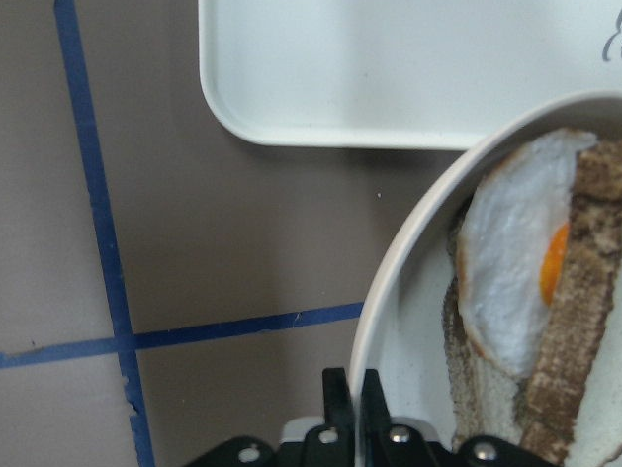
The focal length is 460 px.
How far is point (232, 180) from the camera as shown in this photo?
0.803ft

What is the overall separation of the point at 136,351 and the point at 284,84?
0.163m

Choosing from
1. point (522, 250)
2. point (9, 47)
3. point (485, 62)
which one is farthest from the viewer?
point (485, 62)

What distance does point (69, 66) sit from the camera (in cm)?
22.2

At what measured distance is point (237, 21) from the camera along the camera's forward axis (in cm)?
23.6

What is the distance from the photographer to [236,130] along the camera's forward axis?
238 mm

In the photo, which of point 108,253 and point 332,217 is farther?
point 332,217

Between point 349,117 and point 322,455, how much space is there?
19.1 centimetres

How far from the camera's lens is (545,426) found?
179 mm

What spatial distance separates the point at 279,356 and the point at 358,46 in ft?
0.592

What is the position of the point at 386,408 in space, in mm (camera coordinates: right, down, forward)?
(22, 50, 131)

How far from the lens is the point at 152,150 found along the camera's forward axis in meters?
0.234

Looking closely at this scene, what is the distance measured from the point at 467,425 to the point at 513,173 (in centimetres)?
11.0

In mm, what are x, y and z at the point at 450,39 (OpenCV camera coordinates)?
(82, -115, 268)

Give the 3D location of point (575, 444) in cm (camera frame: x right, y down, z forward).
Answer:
(10.4, 8.3, 17.9)

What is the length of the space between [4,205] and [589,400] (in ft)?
0.896

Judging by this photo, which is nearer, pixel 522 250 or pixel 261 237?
pixel 522 250

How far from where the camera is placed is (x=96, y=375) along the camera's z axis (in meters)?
0.239

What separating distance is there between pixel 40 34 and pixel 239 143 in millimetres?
106

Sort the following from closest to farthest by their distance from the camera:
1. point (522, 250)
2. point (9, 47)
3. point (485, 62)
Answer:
point (522, 250), point (9, 47), point (485, 62)

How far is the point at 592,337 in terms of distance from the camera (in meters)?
0.171

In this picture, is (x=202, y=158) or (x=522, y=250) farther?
(x=202, y=158)

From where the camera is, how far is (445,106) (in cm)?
27.1
